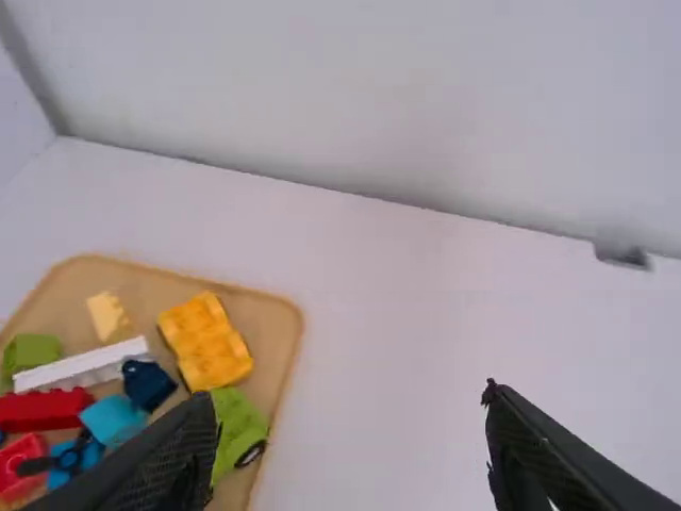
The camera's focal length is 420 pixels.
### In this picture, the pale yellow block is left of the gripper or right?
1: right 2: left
2: left

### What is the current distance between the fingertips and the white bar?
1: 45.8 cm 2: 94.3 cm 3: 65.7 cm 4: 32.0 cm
4: 32.0 cm

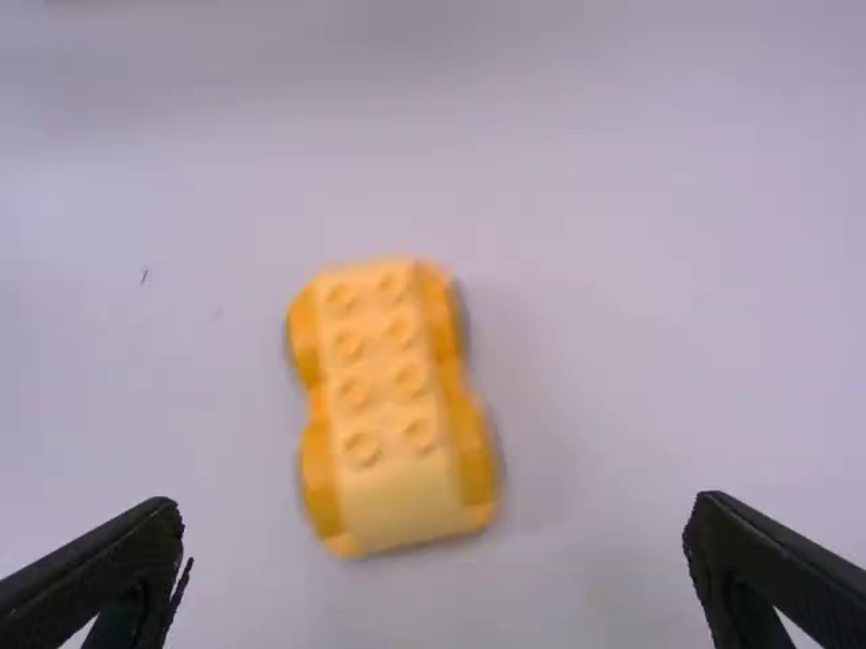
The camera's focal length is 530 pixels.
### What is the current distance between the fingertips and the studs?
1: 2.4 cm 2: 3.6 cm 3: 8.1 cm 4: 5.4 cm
4: 5.4 cm

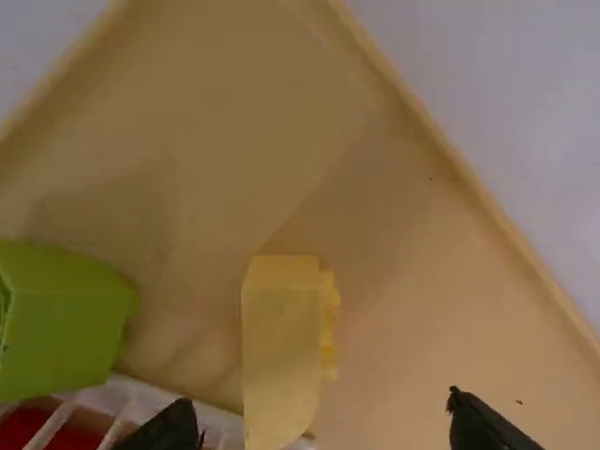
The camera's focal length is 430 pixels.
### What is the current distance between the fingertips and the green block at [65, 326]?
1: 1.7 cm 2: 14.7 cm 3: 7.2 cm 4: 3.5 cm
3: 7.2 cm

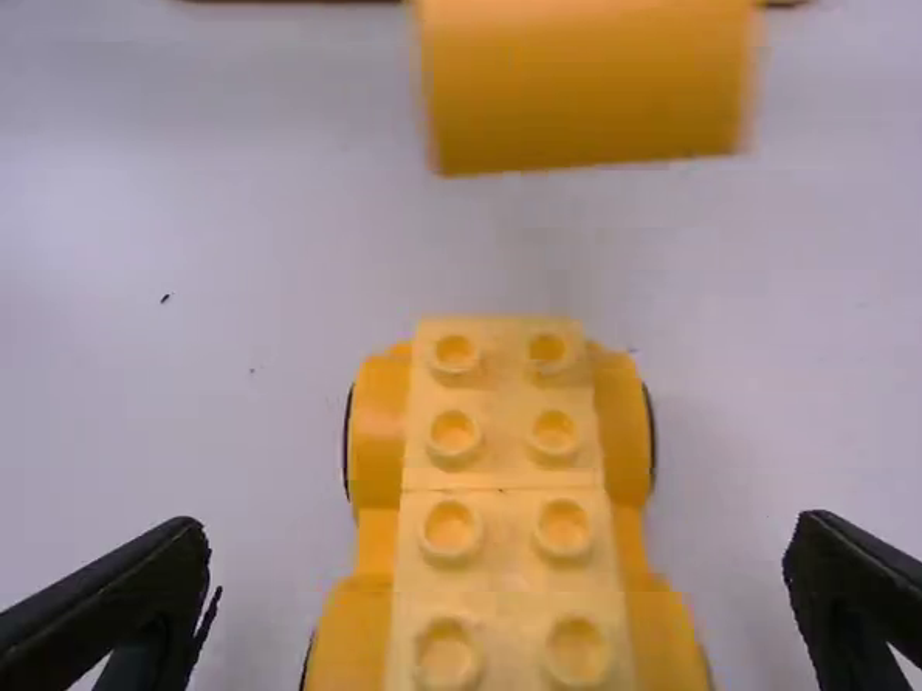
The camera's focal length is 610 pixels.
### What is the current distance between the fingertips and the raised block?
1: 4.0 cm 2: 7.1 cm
2: 7.1 cm

